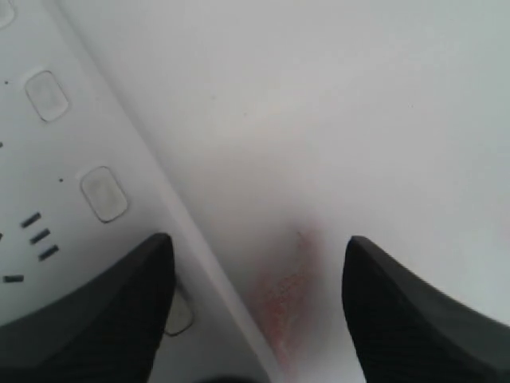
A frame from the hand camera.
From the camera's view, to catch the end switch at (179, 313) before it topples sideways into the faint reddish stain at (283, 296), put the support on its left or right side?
Right.
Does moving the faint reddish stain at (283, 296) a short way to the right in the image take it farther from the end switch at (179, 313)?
Yes.
